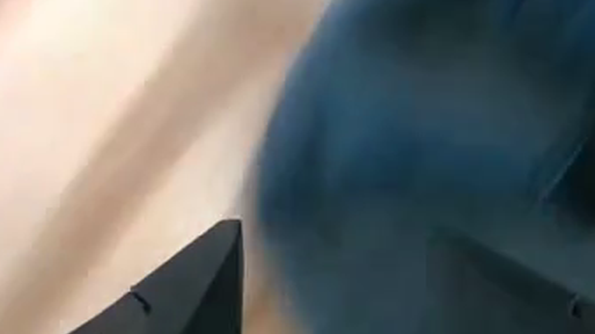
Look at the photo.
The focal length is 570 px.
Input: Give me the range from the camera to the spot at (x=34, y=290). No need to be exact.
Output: Estimated at 0.17 m.
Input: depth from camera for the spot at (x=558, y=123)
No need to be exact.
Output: I'd estimate 0.21 m.
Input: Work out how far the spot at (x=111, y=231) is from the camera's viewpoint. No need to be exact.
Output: It's roughly 0.18 m from the lens.
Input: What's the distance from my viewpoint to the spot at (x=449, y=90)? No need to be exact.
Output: I'd say 0.20 m.
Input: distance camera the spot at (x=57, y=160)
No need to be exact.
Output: That's 0.17 m.
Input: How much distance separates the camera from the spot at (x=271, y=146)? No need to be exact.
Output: I'd say 0.19 m.
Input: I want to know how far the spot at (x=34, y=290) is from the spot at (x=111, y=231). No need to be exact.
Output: About 0.03 m, straight-line.
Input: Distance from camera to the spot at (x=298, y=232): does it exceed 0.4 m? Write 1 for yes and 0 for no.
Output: 0
